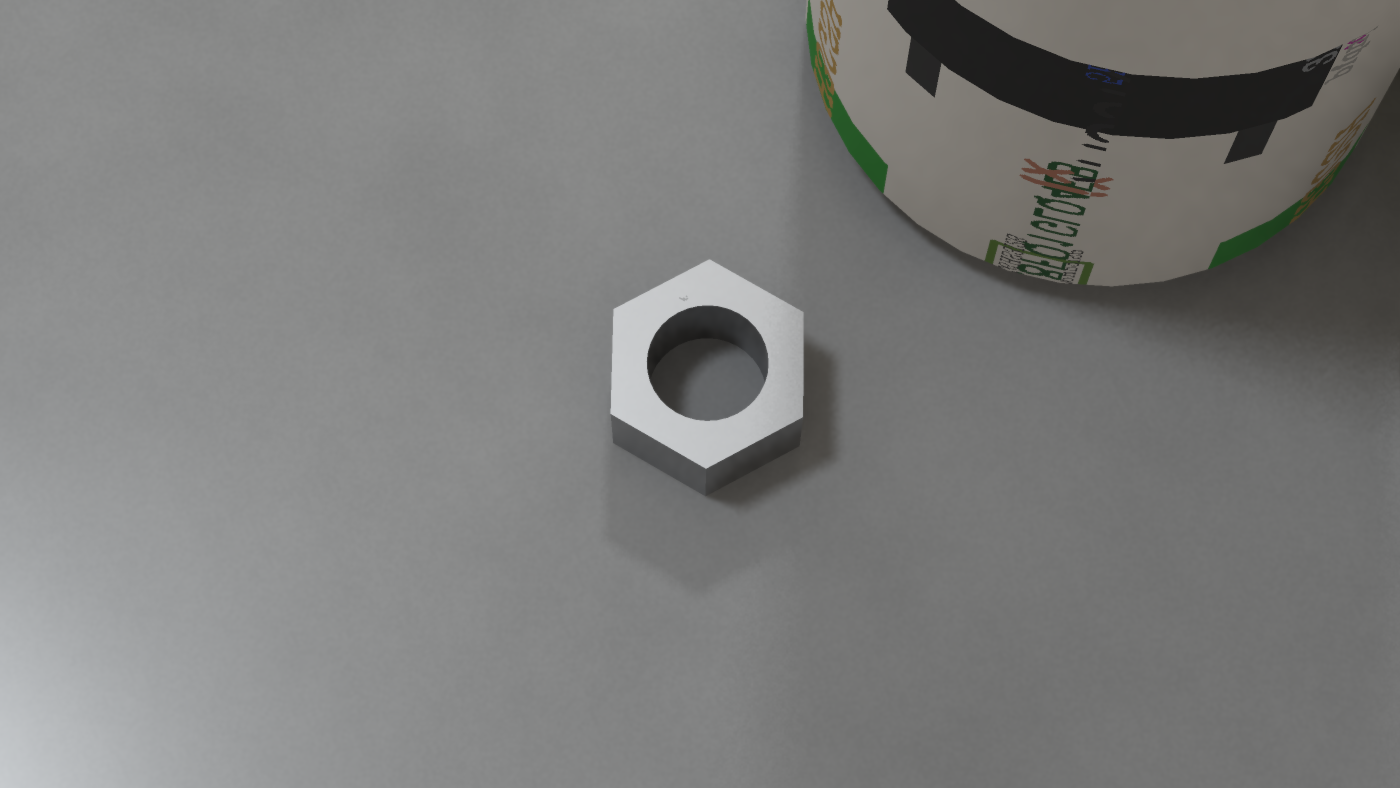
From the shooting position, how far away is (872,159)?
1.318 feet

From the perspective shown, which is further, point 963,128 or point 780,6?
point 780,6

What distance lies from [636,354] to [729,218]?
31mm

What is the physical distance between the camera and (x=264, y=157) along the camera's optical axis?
0.415m

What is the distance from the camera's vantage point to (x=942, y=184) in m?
0.389

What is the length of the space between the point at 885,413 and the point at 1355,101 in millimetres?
78

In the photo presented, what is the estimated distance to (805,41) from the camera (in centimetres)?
42.1

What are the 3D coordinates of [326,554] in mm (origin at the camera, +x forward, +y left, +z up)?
(397, 51, -22)

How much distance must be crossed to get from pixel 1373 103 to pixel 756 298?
8.5 cm

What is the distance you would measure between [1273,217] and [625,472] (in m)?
0.094

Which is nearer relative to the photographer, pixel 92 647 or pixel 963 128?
pixel 963 128

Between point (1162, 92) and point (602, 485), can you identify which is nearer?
point (1162, 92)

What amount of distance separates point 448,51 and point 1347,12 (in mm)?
143

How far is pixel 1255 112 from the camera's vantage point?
350 mm

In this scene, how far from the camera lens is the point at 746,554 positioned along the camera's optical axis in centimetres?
39.8

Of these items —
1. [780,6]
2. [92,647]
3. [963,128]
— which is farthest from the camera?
[780,6]

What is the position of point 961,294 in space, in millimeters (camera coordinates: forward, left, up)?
(409, -37, 14)

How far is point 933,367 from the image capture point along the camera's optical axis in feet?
1.332

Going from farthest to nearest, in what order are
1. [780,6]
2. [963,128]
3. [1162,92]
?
[780,6] > [963,128] > [1162,92]

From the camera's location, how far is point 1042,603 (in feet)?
1.298

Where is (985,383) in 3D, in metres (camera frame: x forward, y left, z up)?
(0.405, -0.040, 0.001)

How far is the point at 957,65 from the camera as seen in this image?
35.4 cm

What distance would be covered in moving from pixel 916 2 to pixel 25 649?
0.149m
